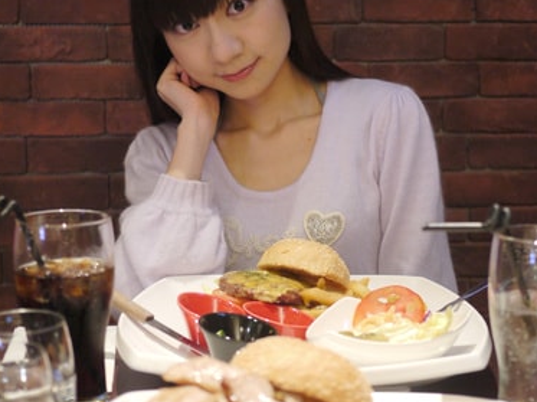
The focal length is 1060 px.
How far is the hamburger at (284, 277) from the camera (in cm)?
106.0
